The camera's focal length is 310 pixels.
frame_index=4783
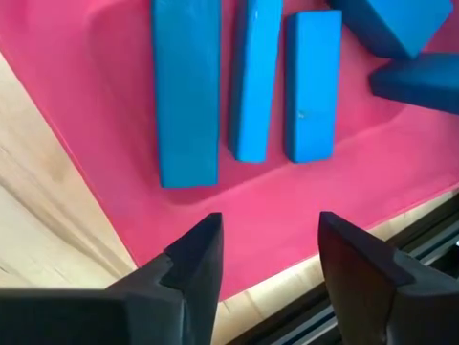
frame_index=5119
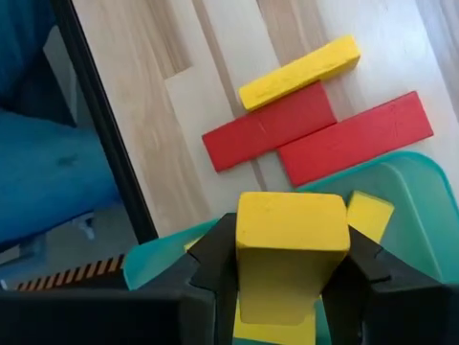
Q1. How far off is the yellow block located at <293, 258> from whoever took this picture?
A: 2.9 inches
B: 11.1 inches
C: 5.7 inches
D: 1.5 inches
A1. A

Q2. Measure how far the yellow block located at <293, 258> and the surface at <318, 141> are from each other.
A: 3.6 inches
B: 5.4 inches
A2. B

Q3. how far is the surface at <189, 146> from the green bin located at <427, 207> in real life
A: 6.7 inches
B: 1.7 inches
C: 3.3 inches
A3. A

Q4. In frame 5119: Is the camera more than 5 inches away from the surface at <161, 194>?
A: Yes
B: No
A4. A

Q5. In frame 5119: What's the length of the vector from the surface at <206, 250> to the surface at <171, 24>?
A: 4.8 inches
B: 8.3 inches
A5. B

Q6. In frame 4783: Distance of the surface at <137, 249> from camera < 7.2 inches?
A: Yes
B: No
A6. A

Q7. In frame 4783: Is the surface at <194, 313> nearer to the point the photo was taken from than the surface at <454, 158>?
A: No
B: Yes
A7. B

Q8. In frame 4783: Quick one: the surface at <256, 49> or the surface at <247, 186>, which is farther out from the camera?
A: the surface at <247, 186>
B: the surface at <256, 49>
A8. A

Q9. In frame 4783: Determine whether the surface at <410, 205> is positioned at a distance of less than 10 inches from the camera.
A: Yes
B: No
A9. A

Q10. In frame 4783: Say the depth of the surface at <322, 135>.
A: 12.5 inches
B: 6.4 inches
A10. B

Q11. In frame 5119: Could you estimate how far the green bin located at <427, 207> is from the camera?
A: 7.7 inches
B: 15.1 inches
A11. A

